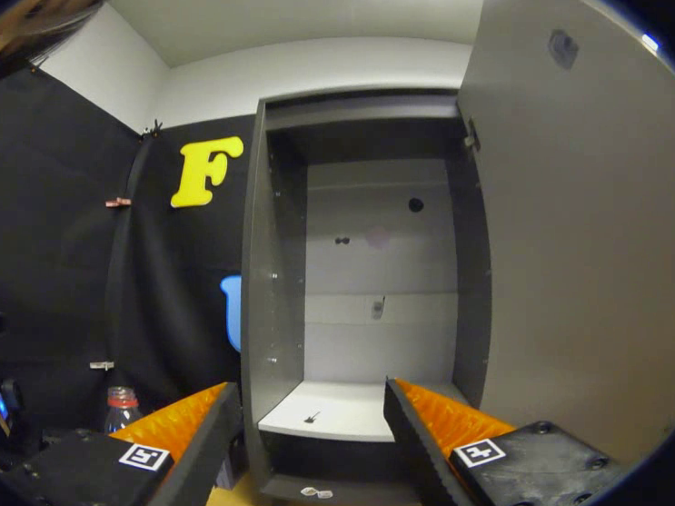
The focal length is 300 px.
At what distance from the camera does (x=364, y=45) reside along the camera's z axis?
1203 mm

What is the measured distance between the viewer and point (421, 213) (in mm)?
659

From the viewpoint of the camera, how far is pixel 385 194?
2.227 ft

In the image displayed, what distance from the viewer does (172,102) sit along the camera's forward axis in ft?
3.988

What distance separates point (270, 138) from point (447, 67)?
126.5 cm

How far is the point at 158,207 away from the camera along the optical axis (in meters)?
0.909

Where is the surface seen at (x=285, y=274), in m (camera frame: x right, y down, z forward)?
(-0.096, 0.046, 0.537)

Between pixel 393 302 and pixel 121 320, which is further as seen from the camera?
pixel 121 320

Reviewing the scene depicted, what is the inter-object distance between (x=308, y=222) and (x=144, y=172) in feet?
2.615

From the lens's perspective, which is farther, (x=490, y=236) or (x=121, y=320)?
(x=121, y=320)

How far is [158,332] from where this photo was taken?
2.689 ft

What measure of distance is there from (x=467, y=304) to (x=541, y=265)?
1.015 ft

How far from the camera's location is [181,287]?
2.784 ft

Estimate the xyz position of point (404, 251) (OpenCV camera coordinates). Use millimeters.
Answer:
(153, -5, 651)

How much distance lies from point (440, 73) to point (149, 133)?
1.405 metres

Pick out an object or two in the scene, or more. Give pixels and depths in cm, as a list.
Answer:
- grey cabinet [362,283]: 65.1 cm

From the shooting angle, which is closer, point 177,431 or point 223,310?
point 177,431

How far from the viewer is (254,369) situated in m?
0.380
